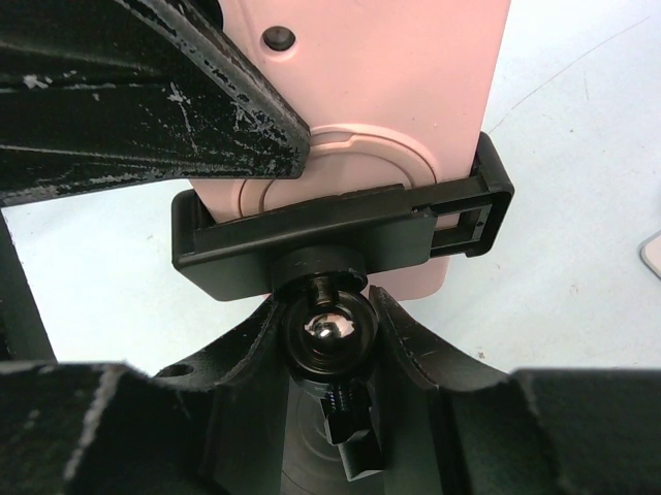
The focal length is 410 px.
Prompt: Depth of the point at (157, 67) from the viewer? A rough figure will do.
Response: Depth: 7 centimetres.

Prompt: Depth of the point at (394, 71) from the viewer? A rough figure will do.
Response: Depth: 9 centimetres.

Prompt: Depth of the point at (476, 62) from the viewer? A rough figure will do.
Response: Depth: 9 centimetres.

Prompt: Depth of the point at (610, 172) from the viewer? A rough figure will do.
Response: Depth: 33 centimetres.

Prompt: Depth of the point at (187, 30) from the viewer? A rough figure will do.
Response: Depth: 7 centimetres.

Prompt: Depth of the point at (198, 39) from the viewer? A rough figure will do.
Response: Depth: 7 centimetres.

